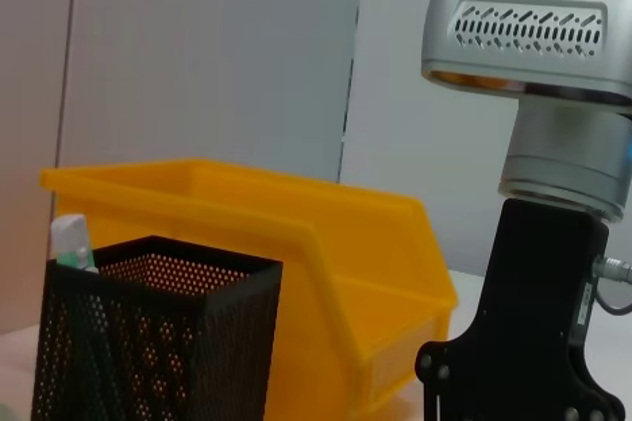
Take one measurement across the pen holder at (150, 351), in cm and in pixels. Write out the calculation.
Actual span ≈ 9.7 cm
Edges: (39, 335), (270, 358)
Span in pixels = √((270 − 39)² + (358 − 335)²) = 232 px
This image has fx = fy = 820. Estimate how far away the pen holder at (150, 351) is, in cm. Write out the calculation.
Distance = focal length × actual span ÷ span in pixels = 820 × 9.7 ÷ 232 = 34.3 cm
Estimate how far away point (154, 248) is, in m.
0.397
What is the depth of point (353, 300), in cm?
54.0
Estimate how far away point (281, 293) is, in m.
0.422
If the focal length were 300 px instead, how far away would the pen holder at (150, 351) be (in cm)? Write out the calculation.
Distance = focal length × actual span ÷ span in pixels = 300 × 9.7 ÷ 232 = 12.5 cm
